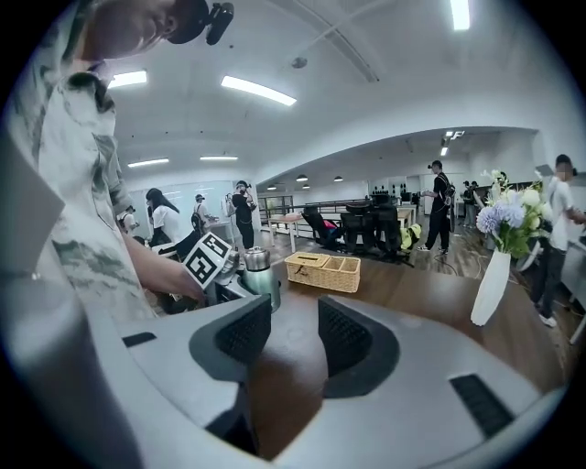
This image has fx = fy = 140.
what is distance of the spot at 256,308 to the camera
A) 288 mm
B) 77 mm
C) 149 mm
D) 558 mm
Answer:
B) 77 mm
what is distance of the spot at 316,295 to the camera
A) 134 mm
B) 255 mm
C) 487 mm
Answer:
C) 487 mm
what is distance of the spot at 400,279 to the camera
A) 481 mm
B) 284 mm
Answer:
A) 481 mm
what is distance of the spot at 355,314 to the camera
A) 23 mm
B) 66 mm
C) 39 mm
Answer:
B) 66 mm
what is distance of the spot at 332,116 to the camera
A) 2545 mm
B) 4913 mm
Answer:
A) 2545 mm
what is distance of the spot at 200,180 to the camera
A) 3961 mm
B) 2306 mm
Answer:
A) 3961 mm
